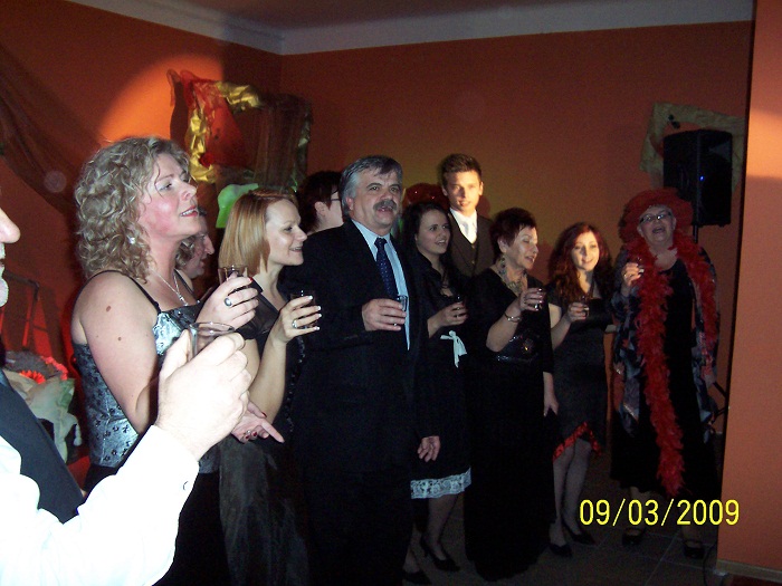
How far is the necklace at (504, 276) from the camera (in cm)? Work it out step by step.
Opposite edges: (498, 260), (523, 289)
True size across the line of sight ≈ 16.5 cm
Size in the image = √((523 - 498)² + (289 - 260)²) = 38 px
Focal length ≈ 790 px
Distance = focal length · true size / size in the image = 790 · 16.5 / 38 = 343.0 cm
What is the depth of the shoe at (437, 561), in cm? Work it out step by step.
Opposite edges: (420, 538), (454, 572)
True size across the line of sight ≈ 22.0 cm
Size in the image = √((454 - 420)² + (572 - 538)²) = 48 px
Distance = focal length · true size / size in the image = 790 · 22.0 / 48 = 362.1 cm
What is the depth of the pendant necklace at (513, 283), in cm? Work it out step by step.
Opposite edges: (498, 260), (523, 289)
True size across the line of sight ≈ 16.5 cm
Size in the image = √((523 - 498)² + (289 - 260)²) = 38 px
Distance = focal length · true size / size in the image = 790 · 16.5 / 38 = 343.0 cm
